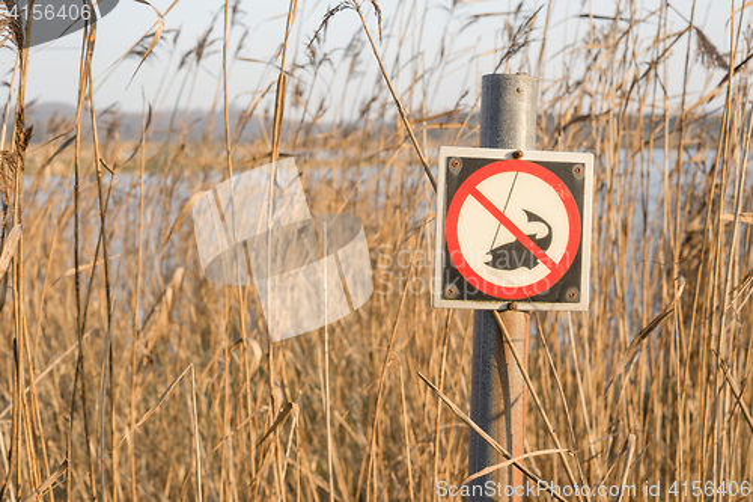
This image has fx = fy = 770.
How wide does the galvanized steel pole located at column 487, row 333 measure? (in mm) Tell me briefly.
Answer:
roughly 61 millimetres
